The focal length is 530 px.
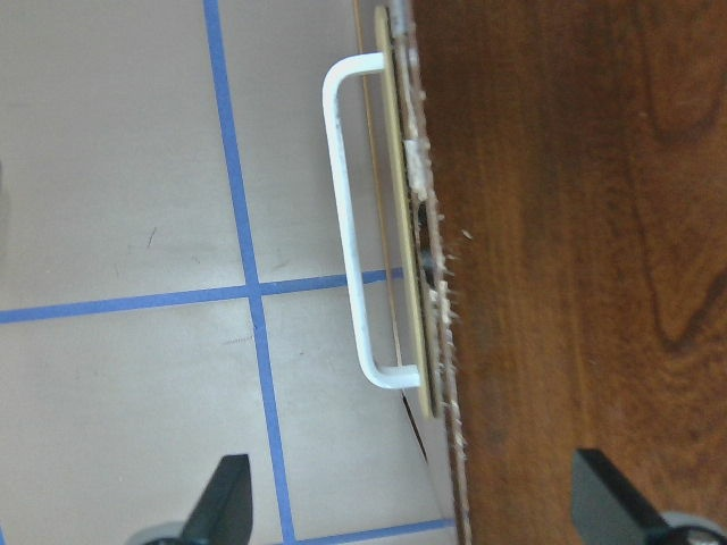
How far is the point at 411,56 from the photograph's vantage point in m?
0.196

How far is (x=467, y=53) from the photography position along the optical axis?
0.196 meters

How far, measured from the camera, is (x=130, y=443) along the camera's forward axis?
0.441m

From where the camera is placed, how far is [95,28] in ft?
1.221

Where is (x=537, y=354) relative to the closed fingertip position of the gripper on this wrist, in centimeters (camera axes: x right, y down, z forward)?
(6.1, -2.3, 6.5)

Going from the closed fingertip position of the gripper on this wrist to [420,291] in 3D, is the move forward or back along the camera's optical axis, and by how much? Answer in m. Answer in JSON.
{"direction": "forward", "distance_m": 0.078}

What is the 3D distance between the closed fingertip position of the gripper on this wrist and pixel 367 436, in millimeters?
312

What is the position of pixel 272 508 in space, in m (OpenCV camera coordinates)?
(-0.084, 0.207, 0.467)

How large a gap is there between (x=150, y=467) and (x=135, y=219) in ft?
0.692

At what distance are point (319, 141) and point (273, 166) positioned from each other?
0.040m

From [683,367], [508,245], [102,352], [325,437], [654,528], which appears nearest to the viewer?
[654,528]

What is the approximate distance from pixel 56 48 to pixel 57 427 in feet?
0.966

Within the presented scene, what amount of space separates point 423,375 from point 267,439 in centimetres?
25.3

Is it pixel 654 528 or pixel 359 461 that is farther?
pixel 359 461

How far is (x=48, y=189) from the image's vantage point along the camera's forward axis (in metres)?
0.392

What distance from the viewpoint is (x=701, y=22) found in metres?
0.202

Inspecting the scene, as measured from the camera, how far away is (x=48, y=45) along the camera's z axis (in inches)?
14.62

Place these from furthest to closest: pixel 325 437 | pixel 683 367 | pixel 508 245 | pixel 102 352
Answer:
pixel 325 437, pixel 102 352, pixel 683 367, pixel 508 245

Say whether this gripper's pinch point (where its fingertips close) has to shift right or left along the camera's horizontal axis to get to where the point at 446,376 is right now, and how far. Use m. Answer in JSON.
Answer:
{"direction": "right", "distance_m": 0.022}

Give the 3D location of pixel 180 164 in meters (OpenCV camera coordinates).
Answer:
(-0.140, -0.083, 0.397)

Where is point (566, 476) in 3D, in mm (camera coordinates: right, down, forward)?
(91, 92, 240)

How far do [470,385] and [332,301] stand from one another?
0.221 metres

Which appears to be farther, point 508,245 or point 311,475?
point 311,475

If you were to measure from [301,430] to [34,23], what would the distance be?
0.368m

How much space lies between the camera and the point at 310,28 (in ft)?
1.263

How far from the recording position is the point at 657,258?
0.726ft
